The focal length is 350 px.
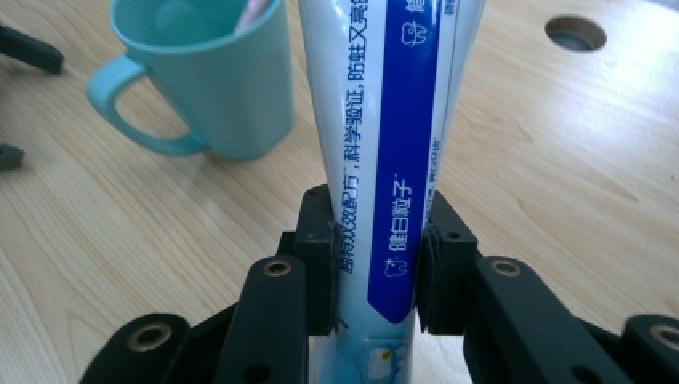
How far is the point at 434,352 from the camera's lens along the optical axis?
184mm

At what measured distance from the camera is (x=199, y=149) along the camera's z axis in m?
0.23

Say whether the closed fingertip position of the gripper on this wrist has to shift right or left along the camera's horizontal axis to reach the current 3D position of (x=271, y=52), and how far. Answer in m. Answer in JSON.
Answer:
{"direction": "left", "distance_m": 0.043}

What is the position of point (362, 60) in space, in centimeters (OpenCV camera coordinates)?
(0.5, -2.6, 6.9)

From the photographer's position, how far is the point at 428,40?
0.07 m

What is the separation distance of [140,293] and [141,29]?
0.494ft

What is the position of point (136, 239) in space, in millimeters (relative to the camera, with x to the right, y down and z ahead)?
(-128, 30, 221)

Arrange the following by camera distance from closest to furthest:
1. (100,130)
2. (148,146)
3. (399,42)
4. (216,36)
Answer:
1. (399,42)
2. (148,146)
3. (216,36)
4. (100,130)

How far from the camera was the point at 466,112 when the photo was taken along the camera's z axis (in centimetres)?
25.9

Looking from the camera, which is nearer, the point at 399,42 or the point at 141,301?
the point at 399,42

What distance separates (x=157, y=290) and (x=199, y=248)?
33 millimetres

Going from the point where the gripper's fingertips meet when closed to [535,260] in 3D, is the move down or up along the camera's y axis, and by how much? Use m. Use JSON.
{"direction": "down", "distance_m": 0.032}

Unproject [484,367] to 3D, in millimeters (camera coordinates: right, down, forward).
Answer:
(29, 35, 69)

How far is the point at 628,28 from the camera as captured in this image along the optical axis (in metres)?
0.30

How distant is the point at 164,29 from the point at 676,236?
333 millimetres

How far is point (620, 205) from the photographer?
220mm

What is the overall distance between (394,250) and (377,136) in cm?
2.7

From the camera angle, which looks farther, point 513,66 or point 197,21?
point 513,66

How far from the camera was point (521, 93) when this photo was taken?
0.875 ft

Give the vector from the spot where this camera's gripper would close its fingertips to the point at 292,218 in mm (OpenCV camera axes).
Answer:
(-38, 8, 112)

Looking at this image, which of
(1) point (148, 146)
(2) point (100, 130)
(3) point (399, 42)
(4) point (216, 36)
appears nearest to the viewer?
(3) point (399, 42)

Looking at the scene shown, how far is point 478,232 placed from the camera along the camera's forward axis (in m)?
0.21

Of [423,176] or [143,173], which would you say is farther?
[143,173]

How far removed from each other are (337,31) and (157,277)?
19.5 cm

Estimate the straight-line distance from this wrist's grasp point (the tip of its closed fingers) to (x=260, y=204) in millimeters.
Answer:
132

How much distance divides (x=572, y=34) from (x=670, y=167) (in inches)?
5.80

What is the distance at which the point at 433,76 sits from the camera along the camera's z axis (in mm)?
70
